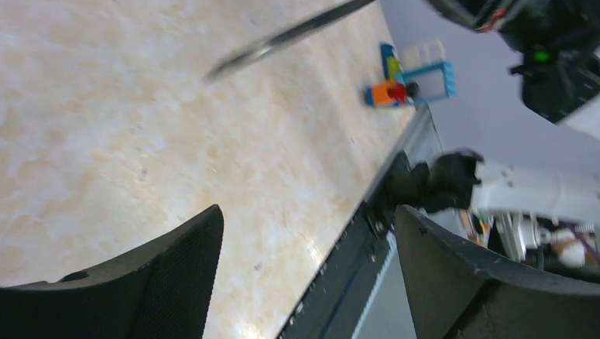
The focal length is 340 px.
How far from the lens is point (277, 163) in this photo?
1.323ft

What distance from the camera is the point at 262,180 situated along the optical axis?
382mm

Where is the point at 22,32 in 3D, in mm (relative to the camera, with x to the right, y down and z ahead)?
(-188, -93, 231)

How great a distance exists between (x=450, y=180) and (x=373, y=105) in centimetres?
18.4

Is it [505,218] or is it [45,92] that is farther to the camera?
[505,218]

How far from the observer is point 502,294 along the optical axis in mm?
64

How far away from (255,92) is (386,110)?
0.332m

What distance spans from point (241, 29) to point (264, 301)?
30.5cm

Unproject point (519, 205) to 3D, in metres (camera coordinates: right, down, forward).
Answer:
(0.312, 0.051, 0.461)

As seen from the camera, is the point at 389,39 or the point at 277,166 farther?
the point at 389,39

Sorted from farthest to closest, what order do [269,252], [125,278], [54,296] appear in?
1. [269,252]
2. [125,278]
3. [54,296]

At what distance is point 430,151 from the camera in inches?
30.99

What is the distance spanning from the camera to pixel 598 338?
0.047m

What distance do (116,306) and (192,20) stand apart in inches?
12.79

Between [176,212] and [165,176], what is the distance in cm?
3.4

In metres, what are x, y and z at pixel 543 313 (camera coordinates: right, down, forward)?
(0.040, 0.023, 0.053)

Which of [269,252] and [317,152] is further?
[317,152]

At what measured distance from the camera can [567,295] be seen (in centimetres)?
4.8

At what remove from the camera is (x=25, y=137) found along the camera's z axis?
227mm

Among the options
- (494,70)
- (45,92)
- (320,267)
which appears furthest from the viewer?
(494,70)

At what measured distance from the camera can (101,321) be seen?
63mm

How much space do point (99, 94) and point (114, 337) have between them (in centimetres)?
24.7

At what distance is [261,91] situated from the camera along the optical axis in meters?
0.394
